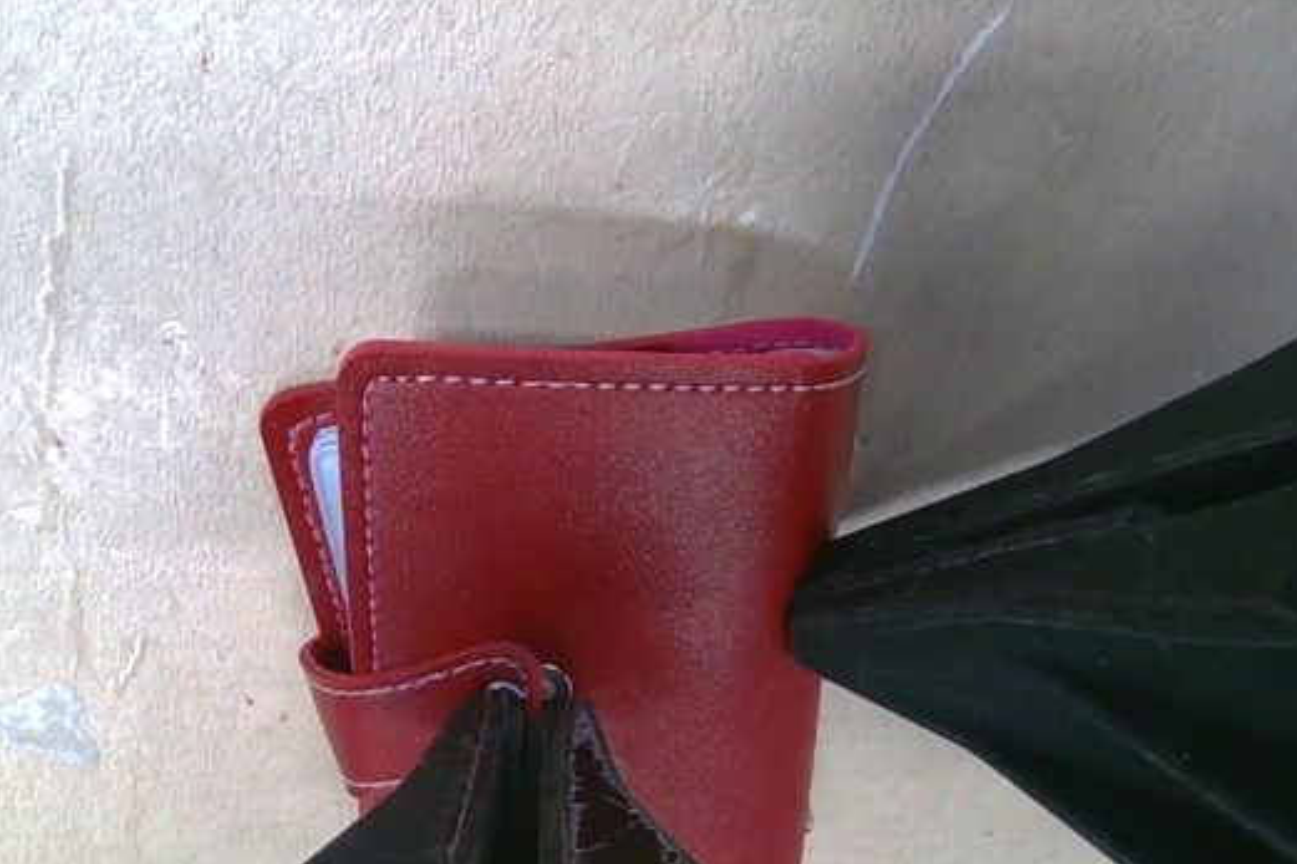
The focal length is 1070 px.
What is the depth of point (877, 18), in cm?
12.9
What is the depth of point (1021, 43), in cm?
13.1
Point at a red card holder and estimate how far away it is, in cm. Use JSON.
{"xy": [578, 516], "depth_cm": 13.7}
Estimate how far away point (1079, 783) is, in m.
0.131
